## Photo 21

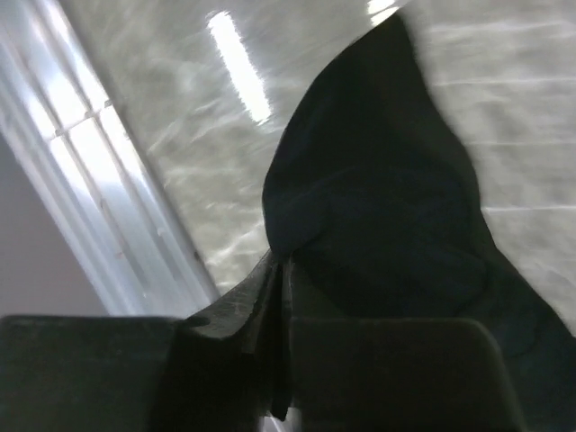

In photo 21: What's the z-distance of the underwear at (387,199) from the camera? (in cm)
Around 20.6 cm
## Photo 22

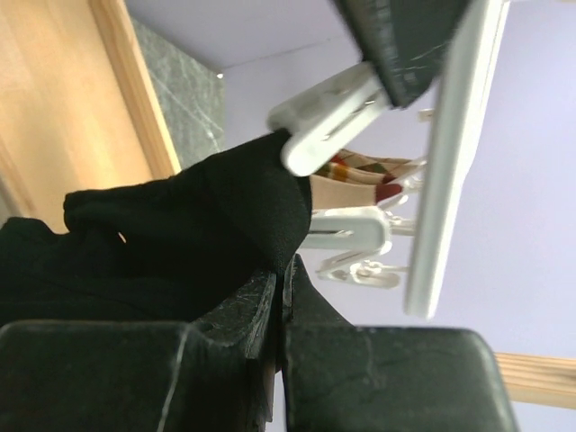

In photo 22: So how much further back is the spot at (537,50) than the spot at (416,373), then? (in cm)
Around 49.9 cm
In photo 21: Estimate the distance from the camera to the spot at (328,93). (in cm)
Around 20.7 cm
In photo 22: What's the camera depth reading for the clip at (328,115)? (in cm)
Around 11.4 cm
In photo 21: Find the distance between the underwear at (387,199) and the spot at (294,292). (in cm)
Around 12.6 cm
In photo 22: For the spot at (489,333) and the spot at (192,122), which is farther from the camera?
The spot at (192,122)
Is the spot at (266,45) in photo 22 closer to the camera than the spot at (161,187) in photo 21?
Nope
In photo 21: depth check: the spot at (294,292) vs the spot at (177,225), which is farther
The spot at (177,225)
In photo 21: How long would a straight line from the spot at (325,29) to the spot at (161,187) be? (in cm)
Around 15.2 cm
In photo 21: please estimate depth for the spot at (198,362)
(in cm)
Around 4.0 cm
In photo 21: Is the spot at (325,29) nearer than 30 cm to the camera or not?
Yep
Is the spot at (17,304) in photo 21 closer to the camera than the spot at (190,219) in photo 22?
Nope
